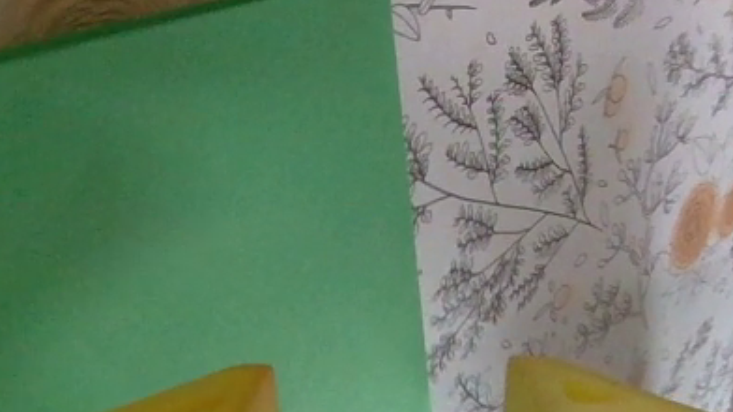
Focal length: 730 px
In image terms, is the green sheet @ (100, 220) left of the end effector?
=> Yep
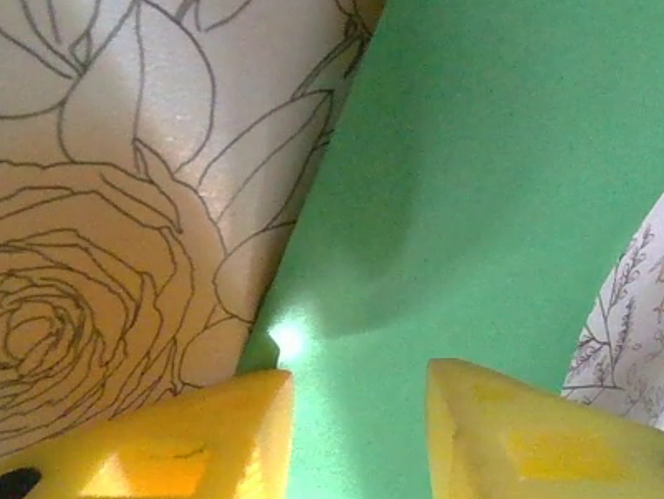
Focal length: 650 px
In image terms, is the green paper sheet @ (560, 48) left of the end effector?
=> Nope
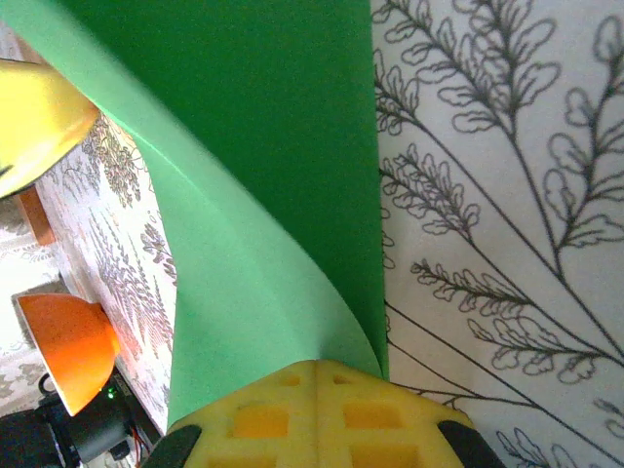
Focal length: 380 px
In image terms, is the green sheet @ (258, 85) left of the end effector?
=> Yep
